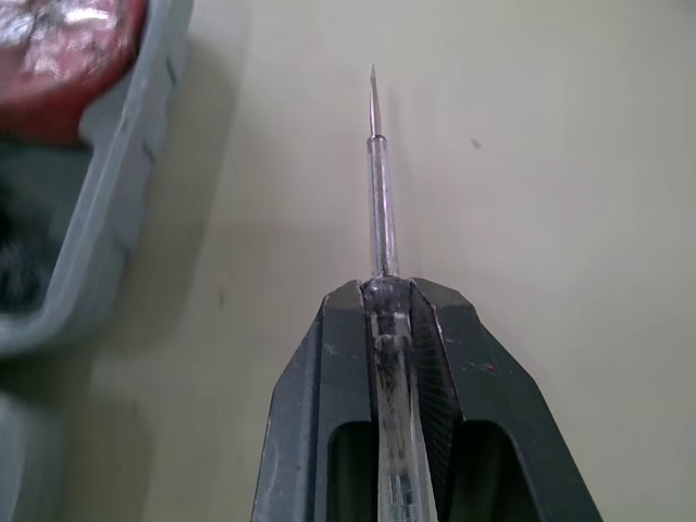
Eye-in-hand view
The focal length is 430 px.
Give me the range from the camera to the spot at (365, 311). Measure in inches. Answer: 3.3 in from the camera.
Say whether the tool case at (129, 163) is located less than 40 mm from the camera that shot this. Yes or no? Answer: no
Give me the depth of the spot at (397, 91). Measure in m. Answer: 0.124 m or so.
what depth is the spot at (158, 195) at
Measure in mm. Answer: About 109 mm from the camera.
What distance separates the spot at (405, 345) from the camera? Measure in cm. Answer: That's 9.7 cm.
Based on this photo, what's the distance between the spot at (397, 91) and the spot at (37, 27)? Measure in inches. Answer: Estimated: 3.6 in.
